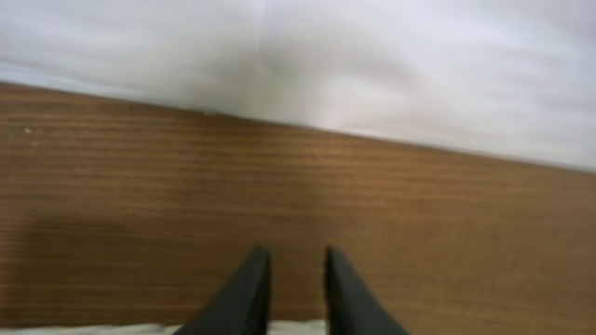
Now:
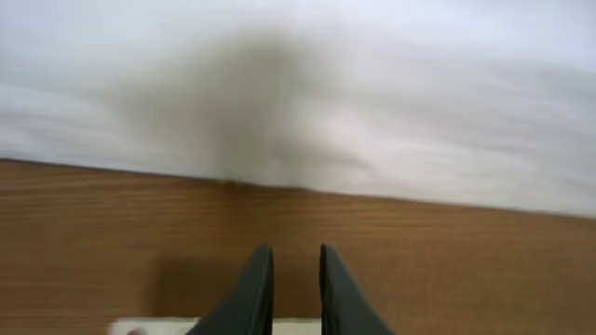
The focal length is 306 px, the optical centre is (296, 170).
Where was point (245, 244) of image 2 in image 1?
[213, 198]
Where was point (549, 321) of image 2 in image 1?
out of view
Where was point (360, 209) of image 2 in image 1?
[383, 157]
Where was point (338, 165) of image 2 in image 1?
[358, 82]
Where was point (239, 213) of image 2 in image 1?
[207, 153]
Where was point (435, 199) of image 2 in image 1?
[482, 149]
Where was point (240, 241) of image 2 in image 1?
[206, 194]
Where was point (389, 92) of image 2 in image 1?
out of view
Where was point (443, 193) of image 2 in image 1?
[497, 138]
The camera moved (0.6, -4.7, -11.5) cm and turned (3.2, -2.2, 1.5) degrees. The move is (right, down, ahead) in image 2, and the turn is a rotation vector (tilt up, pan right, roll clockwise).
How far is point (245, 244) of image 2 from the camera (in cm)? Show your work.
Match in image 1: (213, 198)
Lens distortion: small
Without the rotation = (213, 198) rotated by (-3.2, 2.2, -1.5) degrees = (226, 217)
Shift in y = 217 - 244 = -27 px
Pixels from centre = 217 - 170 = 47 px
Depth = (focal length * move down - pixels from centre * move ahead) / shift = (306 * (-4.7) - 47 * (-11.5)) / (-27) = (-1438.2 - (-540.5)) / (-27) = -897.7 / (-27) = 33.2 cm
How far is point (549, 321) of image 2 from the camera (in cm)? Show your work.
Match in image 1: out of view, so can't triangulate
Estimated depth ≈ 34.4 cm
